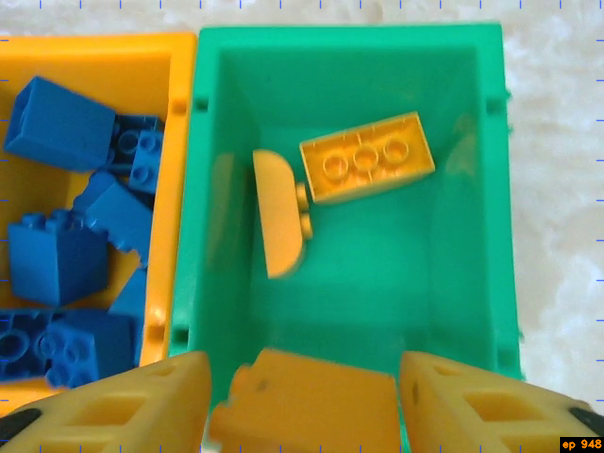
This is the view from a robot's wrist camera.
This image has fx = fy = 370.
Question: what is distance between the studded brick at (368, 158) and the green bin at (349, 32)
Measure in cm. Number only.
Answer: 6.5

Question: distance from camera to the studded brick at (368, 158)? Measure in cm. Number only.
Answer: 19.4

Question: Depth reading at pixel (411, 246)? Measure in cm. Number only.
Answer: 20.4

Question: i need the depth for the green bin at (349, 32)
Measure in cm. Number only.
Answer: 14.6

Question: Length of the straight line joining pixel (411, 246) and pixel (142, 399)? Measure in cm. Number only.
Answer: 16.4

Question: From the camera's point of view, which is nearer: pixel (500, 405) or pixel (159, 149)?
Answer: pixel (500, 405)

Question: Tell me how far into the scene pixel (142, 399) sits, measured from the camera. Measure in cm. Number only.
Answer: 6.8

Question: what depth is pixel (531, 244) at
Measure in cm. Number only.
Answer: 20.2

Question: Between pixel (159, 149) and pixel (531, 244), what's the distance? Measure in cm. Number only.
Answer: 20.4

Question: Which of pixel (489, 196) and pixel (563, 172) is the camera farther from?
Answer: pixel (563, 172)

